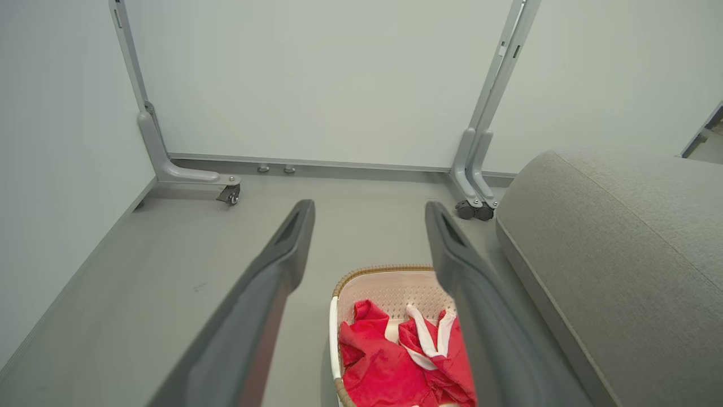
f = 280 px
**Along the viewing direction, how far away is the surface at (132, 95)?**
about 60.2 cm

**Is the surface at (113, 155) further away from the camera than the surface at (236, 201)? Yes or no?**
no

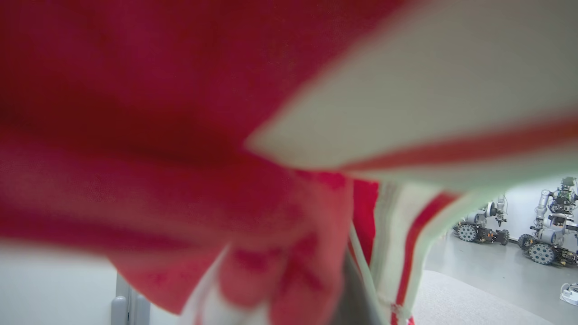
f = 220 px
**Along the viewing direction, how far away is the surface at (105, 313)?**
about 64.6 cm

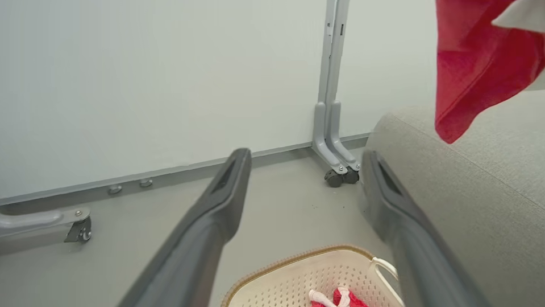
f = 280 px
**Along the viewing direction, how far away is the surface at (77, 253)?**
about 71.2 cm

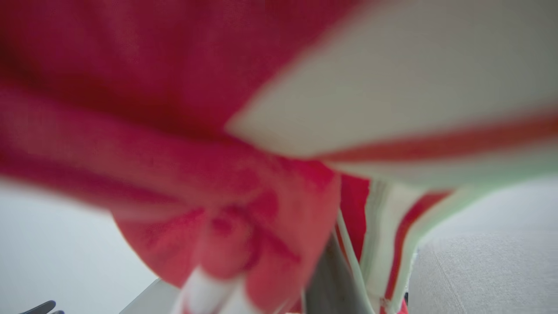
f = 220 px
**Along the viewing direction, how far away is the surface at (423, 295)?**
about 40.7 cm

